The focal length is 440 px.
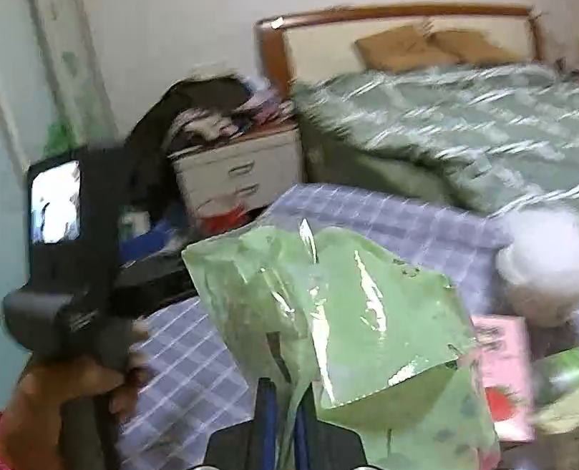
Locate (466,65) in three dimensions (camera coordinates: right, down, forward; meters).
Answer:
(0.977, -0.962, 2.181)

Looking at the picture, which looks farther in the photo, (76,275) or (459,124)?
(459,124)

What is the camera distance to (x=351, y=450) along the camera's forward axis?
9.5 cm

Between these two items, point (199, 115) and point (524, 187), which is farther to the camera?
point (199, 115)

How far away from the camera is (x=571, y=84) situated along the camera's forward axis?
207.7cm

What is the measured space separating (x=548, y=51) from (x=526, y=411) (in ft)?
11.094

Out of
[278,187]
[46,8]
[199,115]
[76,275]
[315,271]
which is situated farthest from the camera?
[278,187]

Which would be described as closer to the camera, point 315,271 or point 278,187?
point 315,271

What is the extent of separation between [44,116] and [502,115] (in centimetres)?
168.8

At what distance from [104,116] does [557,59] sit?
3136mm

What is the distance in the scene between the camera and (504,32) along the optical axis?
8.115ft

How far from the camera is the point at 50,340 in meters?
0.207

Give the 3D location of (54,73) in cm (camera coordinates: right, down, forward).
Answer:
(-83.9, -60.9, 135.9)

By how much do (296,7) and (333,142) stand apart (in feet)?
3.431

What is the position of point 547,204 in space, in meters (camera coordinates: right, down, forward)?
(0.595, -0.084, 0.891)

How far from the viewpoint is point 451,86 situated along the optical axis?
1985mm

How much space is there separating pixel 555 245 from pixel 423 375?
28.7 cm

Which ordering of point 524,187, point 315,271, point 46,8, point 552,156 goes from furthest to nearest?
point 46,8, point 552,156, point 524,187, point 315,271

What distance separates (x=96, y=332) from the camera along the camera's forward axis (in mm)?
228

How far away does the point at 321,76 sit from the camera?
234.1cm

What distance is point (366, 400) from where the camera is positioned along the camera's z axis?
0.411ft

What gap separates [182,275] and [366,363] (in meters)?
0.153

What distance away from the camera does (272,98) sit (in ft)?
7.208
